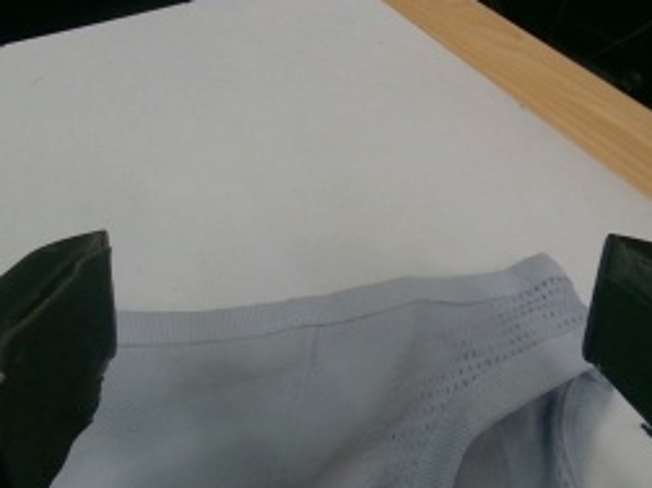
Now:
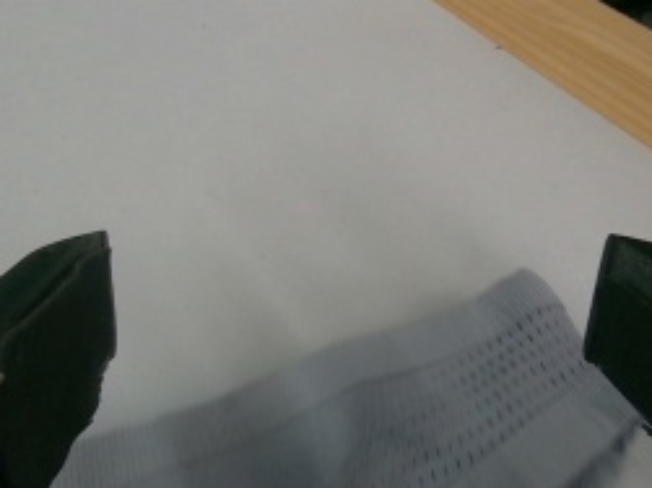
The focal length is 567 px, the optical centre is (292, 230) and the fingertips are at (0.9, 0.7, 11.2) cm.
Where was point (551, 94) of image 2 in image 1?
[562, 145]
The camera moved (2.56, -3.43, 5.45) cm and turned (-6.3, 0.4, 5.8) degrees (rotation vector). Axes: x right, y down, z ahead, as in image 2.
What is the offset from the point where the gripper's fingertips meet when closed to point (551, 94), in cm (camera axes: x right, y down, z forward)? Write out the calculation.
In image 1: (562, 145)
Lens distortion: small
With the camera's turn undone = (562, 145) rotated by (6.3, -0.4, -5.8) degrees = (551, 53)
Shift in y = 53 - 94 = -41 px
Pixels from centre = 53 - 230 = -177 px
Depth = (focal length * move down - pixels from centre * move ahead) / shift = (567 * (-3.43) - (-177) * 5.45) / (-41) = (-1944.81 - (-964.65)) / (-41) = -980.16 / (-41) = 23.9 cm
Right of the camera = (x - centre x) * depth / focal length = (551 - 292) * 23.9 / 567 = 10.9 cm
Down from the camera = (y - centre y) * depth / focal length = (94 - 230) * 23.9 / 567 = -5.7 cm
From the fingertips = (right, down, depth) - fingertips = (10.9, -5.7, 23.9) - (0.9, 0.7, 11.2) = (10.0, -6.4, 12.7) cm
Between the fingers? no
